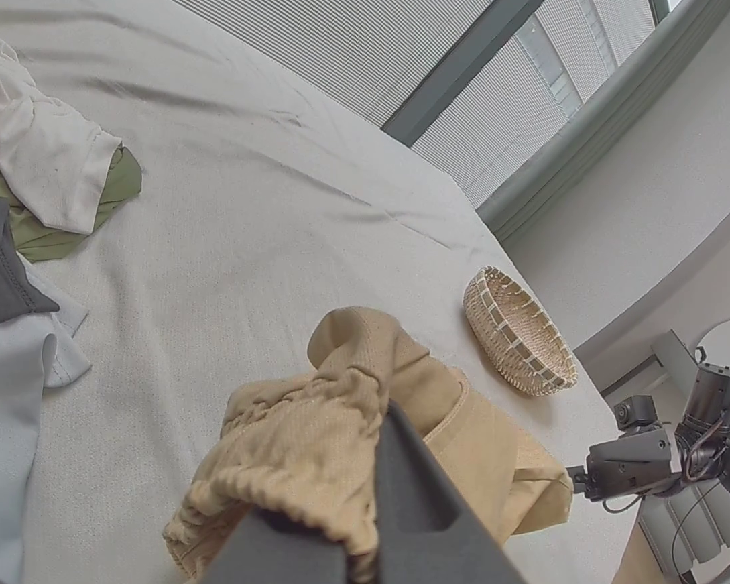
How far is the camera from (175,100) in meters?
0.402

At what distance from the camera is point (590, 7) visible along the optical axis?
42.35 inches

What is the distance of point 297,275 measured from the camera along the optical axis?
0.388 m

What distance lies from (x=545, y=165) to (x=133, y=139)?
1847 millimetres

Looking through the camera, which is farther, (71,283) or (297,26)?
(297,26)

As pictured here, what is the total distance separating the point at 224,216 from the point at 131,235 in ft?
0.378

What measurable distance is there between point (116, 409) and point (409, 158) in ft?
4.079

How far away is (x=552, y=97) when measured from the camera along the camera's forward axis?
1.427 meters

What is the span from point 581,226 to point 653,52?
1.059 metres

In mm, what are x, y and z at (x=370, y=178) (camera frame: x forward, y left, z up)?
(764, -14, 259)

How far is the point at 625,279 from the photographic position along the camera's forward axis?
1.650 m

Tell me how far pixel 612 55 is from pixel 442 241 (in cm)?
162.4

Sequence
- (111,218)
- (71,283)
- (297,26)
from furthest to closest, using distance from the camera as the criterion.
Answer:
1. (297,26)
2. (111,218)
3. (71,283)

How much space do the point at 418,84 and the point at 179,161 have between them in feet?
4.201

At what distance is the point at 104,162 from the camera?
9.22 inches

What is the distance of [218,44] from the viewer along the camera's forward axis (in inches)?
26.26

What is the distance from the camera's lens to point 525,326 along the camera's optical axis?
733 millimetres

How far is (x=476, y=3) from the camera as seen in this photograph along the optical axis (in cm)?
106.2

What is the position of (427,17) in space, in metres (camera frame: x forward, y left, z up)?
(1.061, -0.256, 1.040)

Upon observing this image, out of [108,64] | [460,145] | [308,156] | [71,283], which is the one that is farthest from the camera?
[460,145]

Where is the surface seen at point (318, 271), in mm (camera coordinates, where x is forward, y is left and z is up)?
(420, 56, 24)

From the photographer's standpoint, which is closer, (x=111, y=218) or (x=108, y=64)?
(x=111, y=218)
